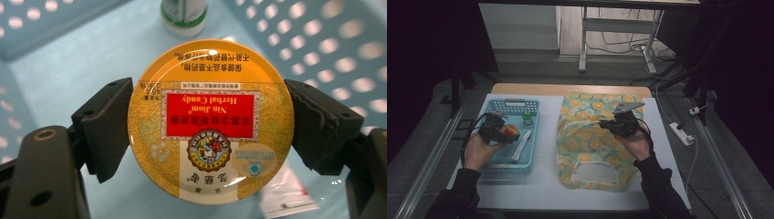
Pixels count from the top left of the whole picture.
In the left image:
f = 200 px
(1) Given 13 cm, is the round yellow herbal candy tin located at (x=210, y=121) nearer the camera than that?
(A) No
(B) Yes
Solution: B
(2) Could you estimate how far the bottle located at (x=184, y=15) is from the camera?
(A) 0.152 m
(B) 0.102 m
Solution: A
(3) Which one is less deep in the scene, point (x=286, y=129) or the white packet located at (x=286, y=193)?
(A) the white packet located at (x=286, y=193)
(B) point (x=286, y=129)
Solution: B
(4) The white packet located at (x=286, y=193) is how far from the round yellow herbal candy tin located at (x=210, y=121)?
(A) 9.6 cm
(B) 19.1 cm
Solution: A
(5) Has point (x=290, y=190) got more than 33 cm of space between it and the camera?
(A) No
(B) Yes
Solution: A
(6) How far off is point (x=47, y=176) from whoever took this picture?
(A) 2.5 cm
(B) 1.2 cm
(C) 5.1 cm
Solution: C
